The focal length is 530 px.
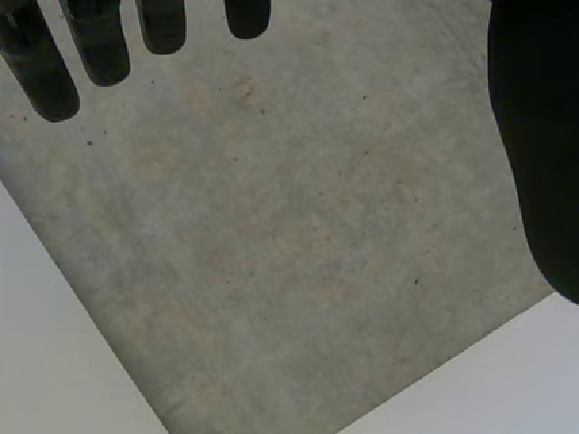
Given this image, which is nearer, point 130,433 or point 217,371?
point 130,433

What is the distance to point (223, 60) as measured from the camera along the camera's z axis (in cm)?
65.0

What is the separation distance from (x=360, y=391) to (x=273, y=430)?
0.118 meters

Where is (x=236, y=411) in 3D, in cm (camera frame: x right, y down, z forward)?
(-6.7, 24.2, 65.0)

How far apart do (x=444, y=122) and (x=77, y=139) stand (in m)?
0.449

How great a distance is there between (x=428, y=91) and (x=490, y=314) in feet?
0.907

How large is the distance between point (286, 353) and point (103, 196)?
0.982ft

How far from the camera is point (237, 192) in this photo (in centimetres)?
65.0

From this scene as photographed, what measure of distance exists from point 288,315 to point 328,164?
190 millimetres

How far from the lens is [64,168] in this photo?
65.6cm

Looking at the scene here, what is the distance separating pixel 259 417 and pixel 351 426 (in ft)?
0.370

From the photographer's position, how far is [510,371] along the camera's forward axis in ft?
1.708

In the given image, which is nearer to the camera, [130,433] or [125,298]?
[130,433]

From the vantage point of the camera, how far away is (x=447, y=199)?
25.32 inches

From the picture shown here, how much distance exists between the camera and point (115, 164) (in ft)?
2.145

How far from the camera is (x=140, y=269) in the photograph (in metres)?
0.654

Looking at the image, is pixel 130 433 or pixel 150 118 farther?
pixel 150 118

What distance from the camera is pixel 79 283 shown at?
2.152ft

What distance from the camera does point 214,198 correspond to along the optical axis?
2.134 ft

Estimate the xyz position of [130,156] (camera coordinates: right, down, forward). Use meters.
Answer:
(-0.198, -0.076, 0.653)

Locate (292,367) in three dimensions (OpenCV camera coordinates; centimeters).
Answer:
(0.4, 18.5, 64.8)
